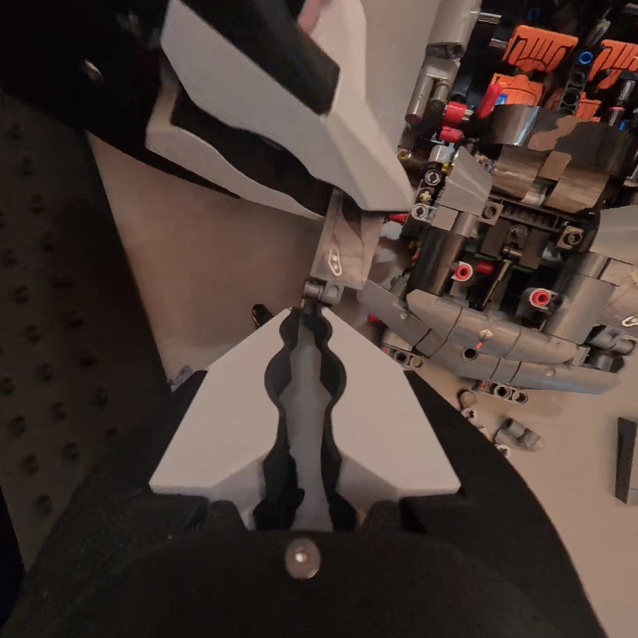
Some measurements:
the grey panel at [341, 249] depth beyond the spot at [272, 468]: 0.064 m
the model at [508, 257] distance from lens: 0.136 m
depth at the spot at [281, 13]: 0.072 m
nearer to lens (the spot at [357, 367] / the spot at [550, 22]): the spot at [357, 367]
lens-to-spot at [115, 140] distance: 0.120 m
